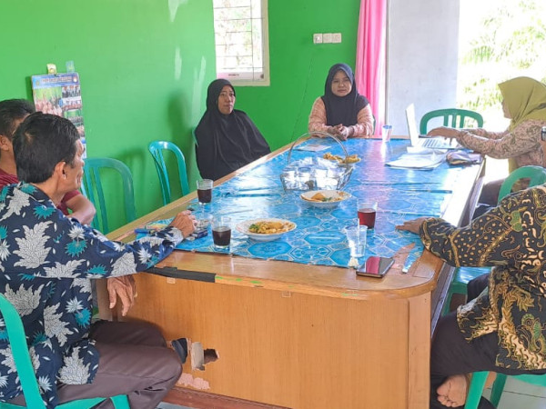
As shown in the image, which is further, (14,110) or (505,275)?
(14,110)

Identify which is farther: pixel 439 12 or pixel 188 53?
pixel 439 12

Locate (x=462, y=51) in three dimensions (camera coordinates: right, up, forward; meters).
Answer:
(1.68, 1.36, 5.21)

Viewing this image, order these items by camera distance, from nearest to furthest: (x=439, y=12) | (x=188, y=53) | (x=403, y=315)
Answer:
(x=403, y=315)
(x=188, y=53)
(x=439, y=12)

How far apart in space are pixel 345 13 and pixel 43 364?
4.38 m

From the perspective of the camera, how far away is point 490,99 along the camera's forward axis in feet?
19.2

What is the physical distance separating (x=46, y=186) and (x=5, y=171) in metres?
0.72

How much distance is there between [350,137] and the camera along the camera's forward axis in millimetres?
3920

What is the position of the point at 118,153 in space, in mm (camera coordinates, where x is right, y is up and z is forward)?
(-921, 307, 3463)

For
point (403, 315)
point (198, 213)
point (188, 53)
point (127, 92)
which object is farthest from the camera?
point (188, 53)

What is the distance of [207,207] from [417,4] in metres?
3.54

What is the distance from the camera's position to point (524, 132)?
304cm

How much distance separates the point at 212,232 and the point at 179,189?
8.16ft

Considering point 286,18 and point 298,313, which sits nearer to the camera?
point 298,313

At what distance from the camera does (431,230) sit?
1765 mm

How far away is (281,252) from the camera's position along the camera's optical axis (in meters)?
1.79

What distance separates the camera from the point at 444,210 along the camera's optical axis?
2249 millimetres

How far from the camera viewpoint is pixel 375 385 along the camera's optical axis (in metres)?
1.73

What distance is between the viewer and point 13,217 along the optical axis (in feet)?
4.98

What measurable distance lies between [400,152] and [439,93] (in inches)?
81.5

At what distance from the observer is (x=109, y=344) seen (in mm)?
1707

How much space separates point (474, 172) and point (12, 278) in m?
2.14

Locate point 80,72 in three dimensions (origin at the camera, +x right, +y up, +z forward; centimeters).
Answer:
(-102, 70, 308)
